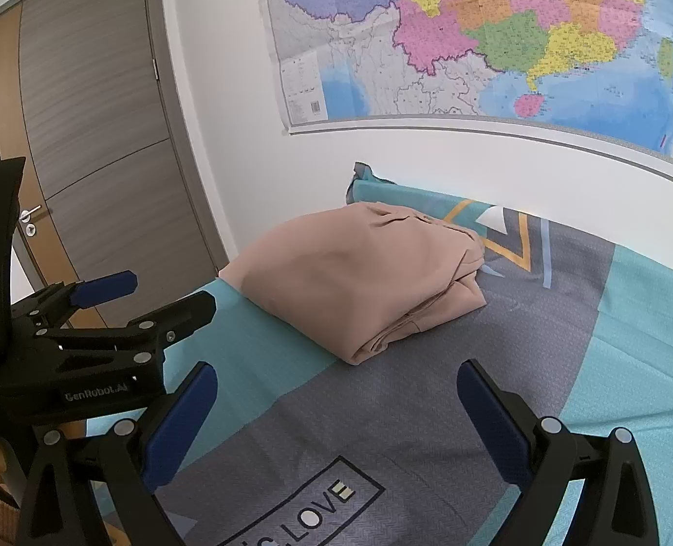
How far apart are the folded dusty-pink garment at pixel column 359, row 278 and the teal-and-grey bedspread at pixel column 456, row 433 in real space, point to point (cm)? Round it. Answer: 16
Work out whether the teal-and-grey bedspread at pixel column 456, row 433 or the folded dusty-pink garment at pixel column 359, row 278 is the more distant one. Answer: folded dusty-pink garment
Give me the direct distance from point column 350, row 146 to point column 250, row 151. Use cm. Round it. Answer: 46
From where the camera stands, is point column 350, row 146 or point column 147, row 87 closer? Answer: point column 350, row 146
How far away does point column 150, row 199 sit from the point where this was shot (cm)? Round it. Answer: 113
how far between point column 150, row 199 and point column 147, row 87
Use cm. Round it. Answer: 53
What's the spatial distance between point column 518, row 147 and point column 436, row 144 (cm)? Round it. Answer: 13
Please compare point column 436, row 144 and point column 518, row 147 and say which is nearer to the camera. Answer: point column 518, row 147
